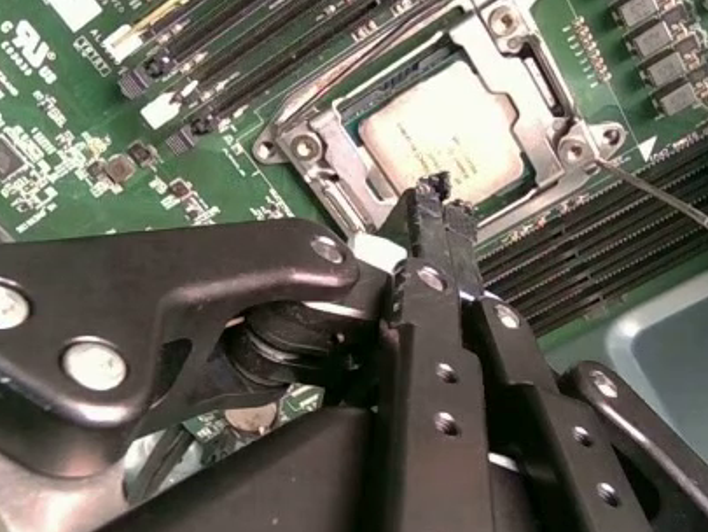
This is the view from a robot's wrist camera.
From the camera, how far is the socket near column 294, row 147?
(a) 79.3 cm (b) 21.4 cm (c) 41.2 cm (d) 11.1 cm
b
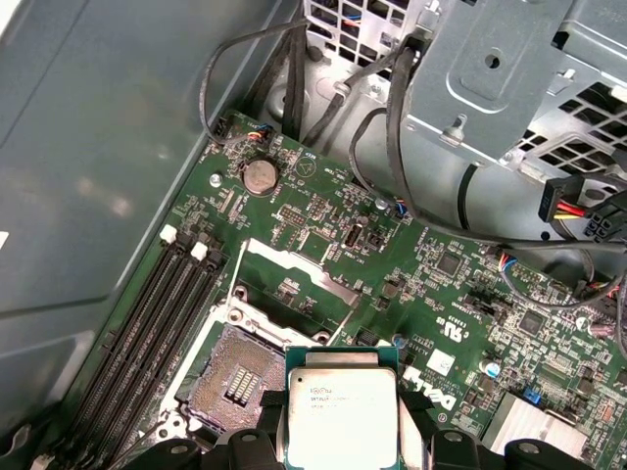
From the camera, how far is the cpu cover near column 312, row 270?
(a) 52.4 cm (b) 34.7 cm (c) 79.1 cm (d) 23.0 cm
d
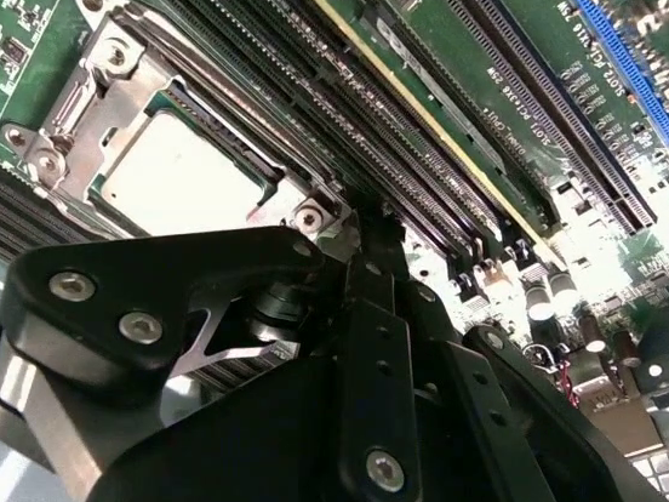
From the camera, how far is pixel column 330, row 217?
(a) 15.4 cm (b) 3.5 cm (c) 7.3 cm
a
